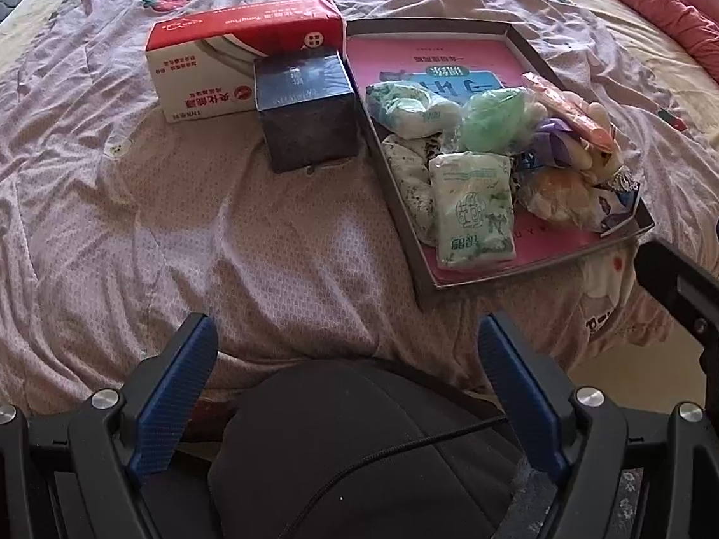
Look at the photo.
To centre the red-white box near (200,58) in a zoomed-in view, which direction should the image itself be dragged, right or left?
right
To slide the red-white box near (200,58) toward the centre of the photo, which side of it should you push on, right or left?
left
